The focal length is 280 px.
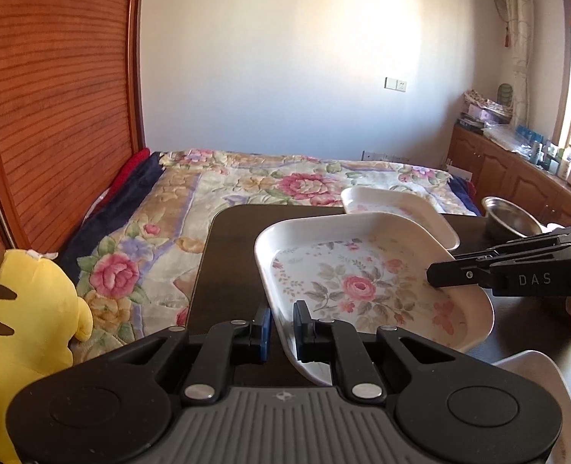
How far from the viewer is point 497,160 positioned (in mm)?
1456

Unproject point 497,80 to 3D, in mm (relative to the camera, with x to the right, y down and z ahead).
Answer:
(1799, -1314, 1641)

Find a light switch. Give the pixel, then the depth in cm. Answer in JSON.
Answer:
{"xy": [393, 84], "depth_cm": 178.0}

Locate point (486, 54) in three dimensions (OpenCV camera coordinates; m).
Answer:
(1.647, -1.489, 1.533)

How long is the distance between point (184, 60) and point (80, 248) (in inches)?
65.42

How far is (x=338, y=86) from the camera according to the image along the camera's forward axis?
5.914ft

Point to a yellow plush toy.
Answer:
(20, 322)

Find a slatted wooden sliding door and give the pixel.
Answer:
(54, 105)

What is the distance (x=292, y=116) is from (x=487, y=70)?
1.727 metres

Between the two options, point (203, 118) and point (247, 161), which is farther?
point (203, 118)

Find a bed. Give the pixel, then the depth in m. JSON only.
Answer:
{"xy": [244, 192], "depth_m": 1.003}

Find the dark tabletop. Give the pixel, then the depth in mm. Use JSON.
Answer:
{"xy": [229, 268], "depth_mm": 283}

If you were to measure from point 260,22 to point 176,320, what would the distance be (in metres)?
1.891

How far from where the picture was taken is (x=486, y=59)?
61.22 inches

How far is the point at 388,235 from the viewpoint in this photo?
23.7 centimetres

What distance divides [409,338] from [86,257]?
670 millimetres

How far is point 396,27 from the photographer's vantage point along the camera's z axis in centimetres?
153.0

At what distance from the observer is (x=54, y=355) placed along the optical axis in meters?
0.320

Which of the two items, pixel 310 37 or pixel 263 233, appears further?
pixel 310 37

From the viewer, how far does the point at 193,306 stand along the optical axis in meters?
0.239

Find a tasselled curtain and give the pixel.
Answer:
(519, 36)

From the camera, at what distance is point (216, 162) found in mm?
1209
